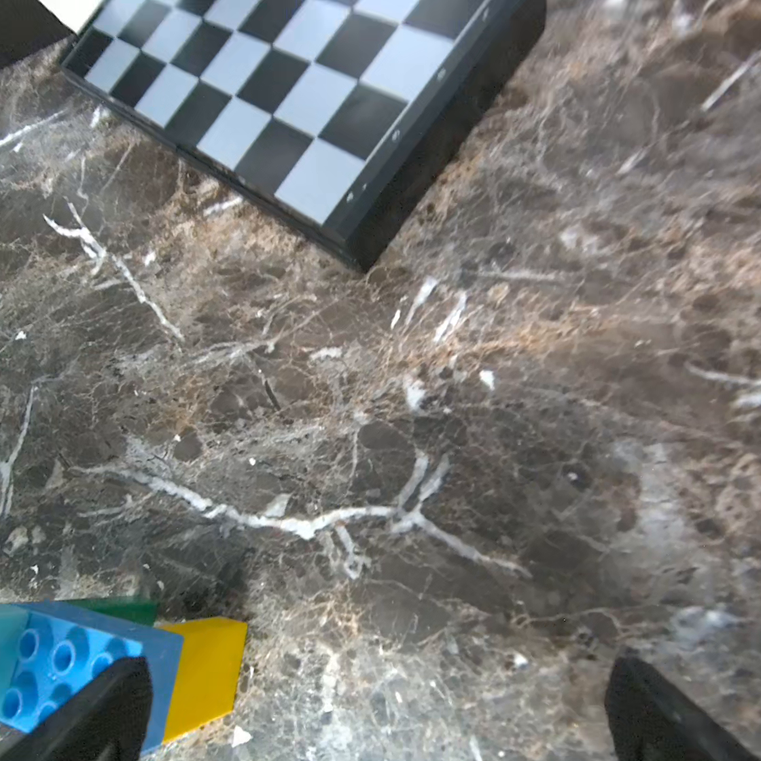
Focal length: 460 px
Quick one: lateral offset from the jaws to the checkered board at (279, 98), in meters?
left by 0.049 meters

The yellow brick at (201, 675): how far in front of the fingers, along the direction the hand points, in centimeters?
approximately 4.7 centimeters

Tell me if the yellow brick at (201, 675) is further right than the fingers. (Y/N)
N

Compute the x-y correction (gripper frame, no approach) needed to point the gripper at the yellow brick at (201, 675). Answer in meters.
left by 0.064 meters and down by 0.065 meters

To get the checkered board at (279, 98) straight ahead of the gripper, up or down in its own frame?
up

